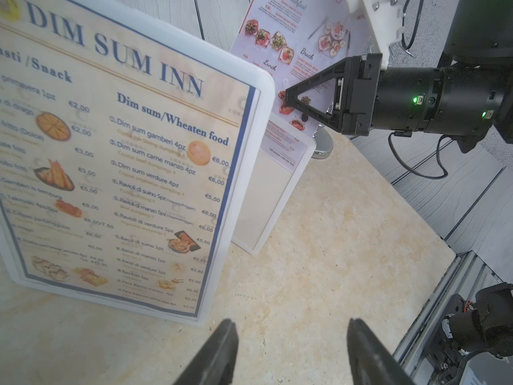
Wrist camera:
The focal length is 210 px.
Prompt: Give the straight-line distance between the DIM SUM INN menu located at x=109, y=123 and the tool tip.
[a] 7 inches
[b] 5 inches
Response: a

